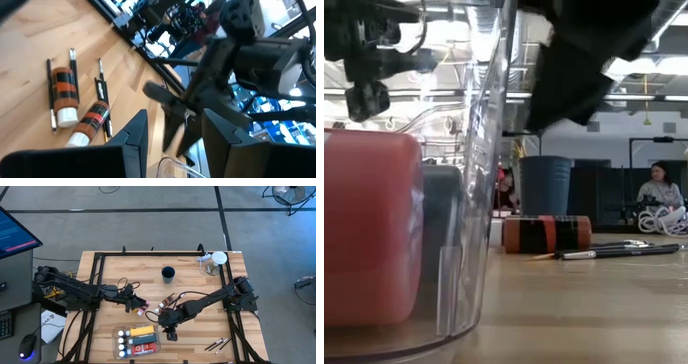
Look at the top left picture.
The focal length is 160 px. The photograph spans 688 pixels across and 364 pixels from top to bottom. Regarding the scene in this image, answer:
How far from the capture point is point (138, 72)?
53.9 centimetres

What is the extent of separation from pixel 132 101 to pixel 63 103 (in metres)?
0.20

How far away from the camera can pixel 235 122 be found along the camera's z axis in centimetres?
20.4

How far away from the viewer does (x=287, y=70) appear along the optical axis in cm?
18.2

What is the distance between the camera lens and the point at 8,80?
22.7cm

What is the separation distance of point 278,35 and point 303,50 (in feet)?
1.46

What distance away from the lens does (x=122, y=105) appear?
38.8 centimetres

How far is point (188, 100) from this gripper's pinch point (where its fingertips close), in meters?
0.14

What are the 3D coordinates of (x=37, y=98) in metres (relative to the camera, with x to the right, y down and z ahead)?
(-0.186, 0.013, 0.243)

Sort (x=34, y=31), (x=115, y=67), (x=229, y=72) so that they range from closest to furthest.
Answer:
(x=229, y=72), (x=34, y=31), (x=115, y=67)

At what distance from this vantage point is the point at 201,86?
0.24m

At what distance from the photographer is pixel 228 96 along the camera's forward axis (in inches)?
9.23

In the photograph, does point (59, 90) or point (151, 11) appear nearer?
point (59, 90)

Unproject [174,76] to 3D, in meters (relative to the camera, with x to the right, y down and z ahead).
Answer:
(0.071, -0.062, 0.731)

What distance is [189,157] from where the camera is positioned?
0.48 meters

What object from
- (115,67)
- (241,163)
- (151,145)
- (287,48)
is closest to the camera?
(241,163)

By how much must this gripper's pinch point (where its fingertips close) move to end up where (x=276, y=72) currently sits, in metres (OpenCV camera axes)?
(0.124, -0.040, 0.071)

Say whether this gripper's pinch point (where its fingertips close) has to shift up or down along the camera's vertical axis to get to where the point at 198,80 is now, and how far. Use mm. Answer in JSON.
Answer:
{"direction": "up", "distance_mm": 34}

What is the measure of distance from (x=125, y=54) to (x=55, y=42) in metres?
0.23

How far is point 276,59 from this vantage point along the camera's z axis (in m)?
0.18

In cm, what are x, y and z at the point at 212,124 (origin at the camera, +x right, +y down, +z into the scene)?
(2.8, 1.8, 8.4)

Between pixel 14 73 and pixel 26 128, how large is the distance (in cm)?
8.9

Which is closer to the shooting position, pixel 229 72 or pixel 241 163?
pixel 241 163

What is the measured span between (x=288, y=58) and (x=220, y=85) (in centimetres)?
8.7

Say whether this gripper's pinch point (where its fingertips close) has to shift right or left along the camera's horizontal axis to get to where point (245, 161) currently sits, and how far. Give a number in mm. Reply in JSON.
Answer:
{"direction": "right", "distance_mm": 22}

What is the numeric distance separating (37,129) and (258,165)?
0.27m

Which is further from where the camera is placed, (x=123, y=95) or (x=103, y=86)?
(x=123, y=95)
